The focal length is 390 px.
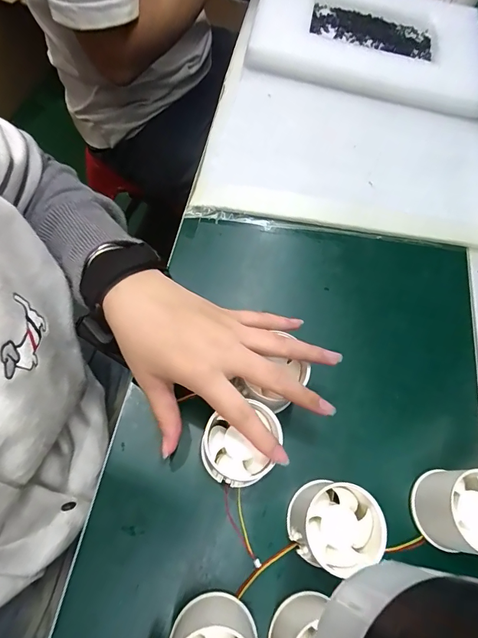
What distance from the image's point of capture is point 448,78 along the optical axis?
17.55 inches

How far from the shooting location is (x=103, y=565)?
0.284m

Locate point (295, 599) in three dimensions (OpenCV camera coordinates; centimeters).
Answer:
(3.9, 19.0, 27.0)

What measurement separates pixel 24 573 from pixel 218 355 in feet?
0.953

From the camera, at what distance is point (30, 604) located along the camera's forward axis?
409 mm

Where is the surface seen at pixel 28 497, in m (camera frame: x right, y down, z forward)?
(-0.183, 0.155, 0.356)

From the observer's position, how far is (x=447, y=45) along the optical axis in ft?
1.673

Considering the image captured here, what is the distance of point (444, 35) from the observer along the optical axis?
0.502 metres

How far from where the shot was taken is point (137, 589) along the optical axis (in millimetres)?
282

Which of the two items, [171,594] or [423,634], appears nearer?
[423,634]

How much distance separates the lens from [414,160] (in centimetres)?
42.9

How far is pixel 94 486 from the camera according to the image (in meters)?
0.415

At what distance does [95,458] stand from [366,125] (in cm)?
48.1

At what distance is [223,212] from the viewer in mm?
389

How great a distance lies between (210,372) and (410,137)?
0.380 meters

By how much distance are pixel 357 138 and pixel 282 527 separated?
0.401 m

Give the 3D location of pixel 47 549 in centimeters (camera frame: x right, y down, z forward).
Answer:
(-17.6, 21.2, 37.8)

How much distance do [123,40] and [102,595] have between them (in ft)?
1.976

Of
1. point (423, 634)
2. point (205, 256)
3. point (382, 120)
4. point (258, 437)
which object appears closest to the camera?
point (423, 634)

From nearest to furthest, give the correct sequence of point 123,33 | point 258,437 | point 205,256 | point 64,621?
point 258,437 → point 64,621 → point 205,256 → point 123,33

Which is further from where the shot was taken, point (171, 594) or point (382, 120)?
point (382, 120)

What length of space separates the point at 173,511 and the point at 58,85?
4.604 ft

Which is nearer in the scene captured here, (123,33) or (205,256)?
(205,256)
